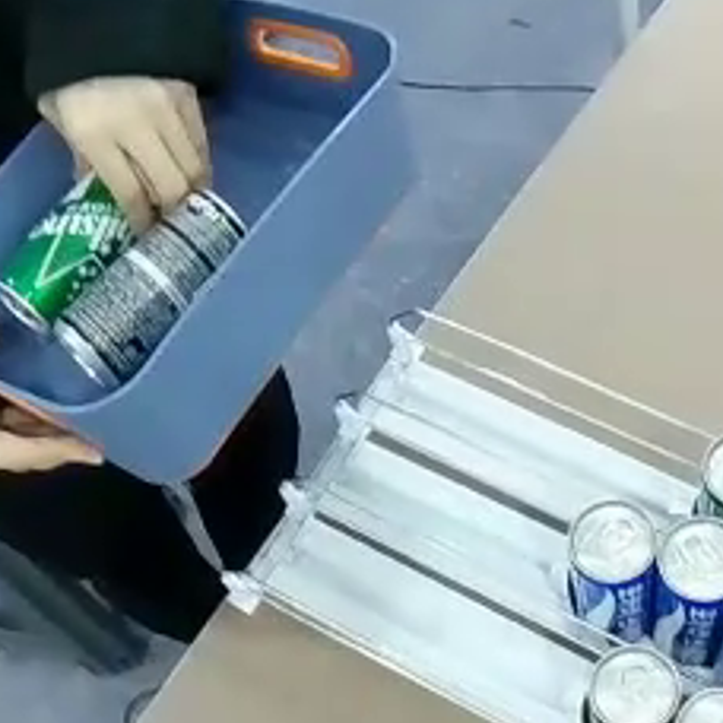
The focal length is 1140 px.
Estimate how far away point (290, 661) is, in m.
0.797
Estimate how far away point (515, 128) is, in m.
2.129
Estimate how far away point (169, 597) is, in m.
1.248
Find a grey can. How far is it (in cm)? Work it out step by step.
Pixel: (638, 692)
Edges: (589, 699), (673, 716)
Size in pixels = √((673 − 589)² + (716 − 699)²) = 86 px
Physical size ≈ 4.8 cm
Depth = focal length × physical size / size in pixels = 1140 × 4.8 / 86 = 63.6 cm
